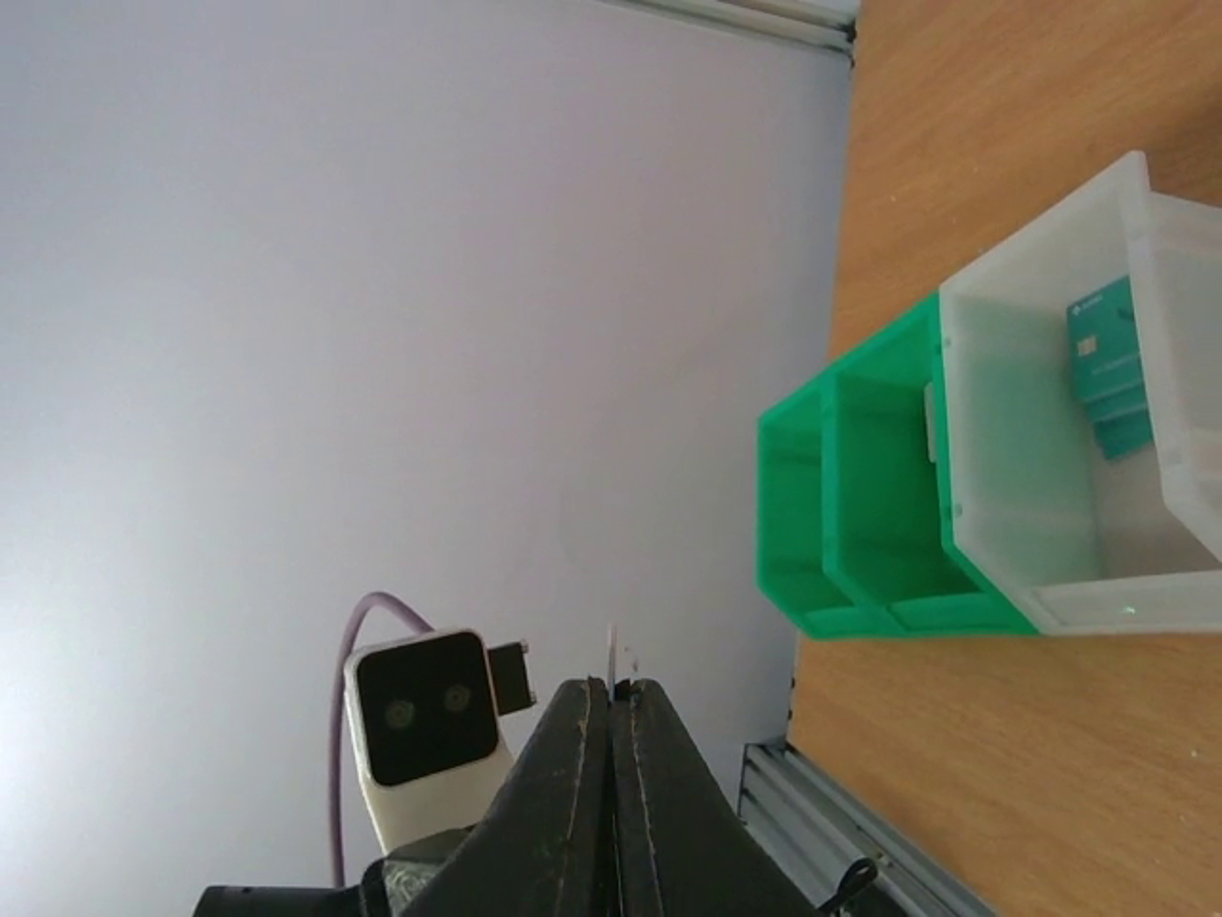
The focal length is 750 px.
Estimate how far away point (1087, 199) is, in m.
0.307
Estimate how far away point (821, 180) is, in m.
0.761
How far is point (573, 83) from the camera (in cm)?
71.3
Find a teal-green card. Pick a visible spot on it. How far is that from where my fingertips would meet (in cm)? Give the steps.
Where the fingertips would meet: pixel (610, 719), depth ≈ 9.5 cm
Teal-green card: pixel (1108, 365), depth ≈ 36.2 cm
Forward = object depth - fingertip depth = 36.2 - 9.5 = 26.7 cm
Right of the fingertips ≈ 24.5 cm
Down from the fingertips ≈ -7.6 cm
Total distance = √(forward² + right² + down²) = √(26.7² + 24.5² + (-7.6)²) = 37.0 cm
